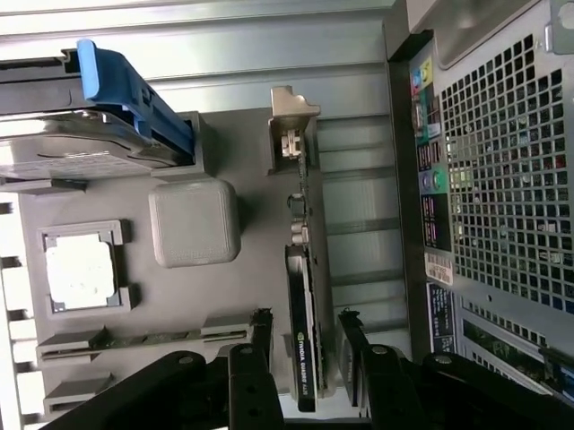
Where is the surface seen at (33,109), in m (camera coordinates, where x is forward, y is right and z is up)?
(0.104, -0.075, 0.033)

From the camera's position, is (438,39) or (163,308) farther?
(163,308)

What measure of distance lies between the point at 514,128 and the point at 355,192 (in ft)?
0.399

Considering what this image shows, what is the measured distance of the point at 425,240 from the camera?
0.817 ft

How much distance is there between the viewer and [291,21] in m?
0.257

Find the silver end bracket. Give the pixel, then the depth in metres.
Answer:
[292, 135], 0.179 metres

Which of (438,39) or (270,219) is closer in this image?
(438,39)

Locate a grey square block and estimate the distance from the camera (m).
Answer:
(193, 222), 0.118 m

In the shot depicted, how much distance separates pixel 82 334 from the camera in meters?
0.247

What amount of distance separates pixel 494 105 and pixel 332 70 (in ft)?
0.415

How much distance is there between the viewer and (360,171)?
0.264 m

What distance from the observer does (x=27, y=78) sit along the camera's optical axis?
0.104 metres

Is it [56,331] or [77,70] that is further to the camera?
[56,331]

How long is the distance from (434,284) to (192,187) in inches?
7.98

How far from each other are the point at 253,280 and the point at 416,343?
129mm

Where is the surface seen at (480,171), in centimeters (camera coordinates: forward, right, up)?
(18.1, 10.0, 2.5)

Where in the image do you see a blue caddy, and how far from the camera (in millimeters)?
(135, 95), 115 millimeters

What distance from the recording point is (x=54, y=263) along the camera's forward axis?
0.784 feet

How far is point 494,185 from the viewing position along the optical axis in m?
0.170

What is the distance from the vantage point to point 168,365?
95 millimetres
